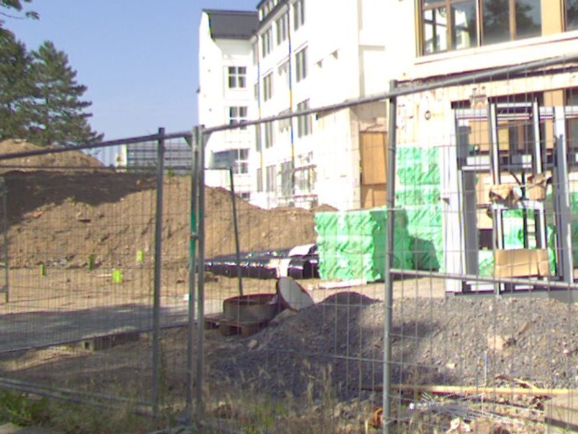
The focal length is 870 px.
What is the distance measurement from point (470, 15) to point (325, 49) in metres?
12.6

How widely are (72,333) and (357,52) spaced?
32.8 meters

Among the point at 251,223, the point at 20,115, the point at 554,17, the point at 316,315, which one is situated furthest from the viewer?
the point at 20,115

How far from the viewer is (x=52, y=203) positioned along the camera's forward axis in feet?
79.4

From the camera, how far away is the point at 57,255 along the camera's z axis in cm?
2259

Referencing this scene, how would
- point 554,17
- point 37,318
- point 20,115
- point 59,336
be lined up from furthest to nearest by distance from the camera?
point 20,115
point 554,17
point 37,318
point 59,336

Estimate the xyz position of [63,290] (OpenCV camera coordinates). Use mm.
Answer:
(-4082, 1302, 17275)

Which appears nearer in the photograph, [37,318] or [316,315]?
[316,315]

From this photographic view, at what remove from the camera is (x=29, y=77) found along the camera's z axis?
3320 inches

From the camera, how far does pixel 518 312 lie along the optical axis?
25.3ft

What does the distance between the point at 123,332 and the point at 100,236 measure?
38.3ft

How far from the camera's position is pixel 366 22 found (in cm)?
4288

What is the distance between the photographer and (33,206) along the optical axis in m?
24.3

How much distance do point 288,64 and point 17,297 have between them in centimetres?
5525

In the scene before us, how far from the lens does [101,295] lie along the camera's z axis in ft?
52.7

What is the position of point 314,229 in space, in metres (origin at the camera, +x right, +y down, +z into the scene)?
(0.62, 0.27, 19.78)

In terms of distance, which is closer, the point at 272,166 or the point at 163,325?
the point at 163,325

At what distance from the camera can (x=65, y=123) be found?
3284 inches

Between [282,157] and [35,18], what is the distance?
4813cm

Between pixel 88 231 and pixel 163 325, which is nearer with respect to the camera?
pixel 163 325

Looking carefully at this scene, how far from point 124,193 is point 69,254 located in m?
2.71

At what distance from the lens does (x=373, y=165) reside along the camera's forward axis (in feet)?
142

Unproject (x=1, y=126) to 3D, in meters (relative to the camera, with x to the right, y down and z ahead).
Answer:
(-25.15, -7.95, 83.55)
